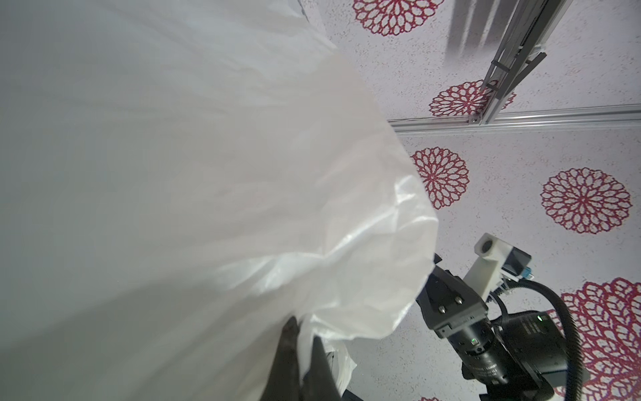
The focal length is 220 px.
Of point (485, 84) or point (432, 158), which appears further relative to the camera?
point (432, 158)

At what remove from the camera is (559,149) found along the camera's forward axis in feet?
2.156

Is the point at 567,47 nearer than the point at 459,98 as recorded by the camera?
Yes

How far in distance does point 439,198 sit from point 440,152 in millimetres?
156

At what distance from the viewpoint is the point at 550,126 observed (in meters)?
0.669

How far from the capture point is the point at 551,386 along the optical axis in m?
0.249

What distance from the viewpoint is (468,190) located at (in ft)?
2.413

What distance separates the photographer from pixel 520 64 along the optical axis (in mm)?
372

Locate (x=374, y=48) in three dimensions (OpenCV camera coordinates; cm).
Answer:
(17.7, -34.8, 54.9)

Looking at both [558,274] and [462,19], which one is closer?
[462,19]

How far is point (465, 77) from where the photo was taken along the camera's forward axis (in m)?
0.585

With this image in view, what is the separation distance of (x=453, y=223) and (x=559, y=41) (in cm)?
47.0

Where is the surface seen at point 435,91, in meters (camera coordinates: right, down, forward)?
(0.389, -0.296, 0.650)

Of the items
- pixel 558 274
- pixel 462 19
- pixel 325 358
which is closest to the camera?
pixel 325 358

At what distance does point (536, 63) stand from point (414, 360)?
783mm

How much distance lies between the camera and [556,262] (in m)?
0.623

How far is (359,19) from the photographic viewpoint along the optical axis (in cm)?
48.1

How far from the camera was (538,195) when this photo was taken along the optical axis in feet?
2.166

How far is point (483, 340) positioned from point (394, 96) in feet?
2.097

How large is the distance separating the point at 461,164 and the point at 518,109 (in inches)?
7.76

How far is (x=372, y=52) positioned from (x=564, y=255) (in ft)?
2.439

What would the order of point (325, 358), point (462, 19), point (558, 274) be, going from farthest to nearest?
point (558, 274) → point (462, 19) → point (325, 358)

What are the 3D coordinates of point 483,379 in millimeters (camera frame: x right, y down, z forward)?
(229, 213, 281)
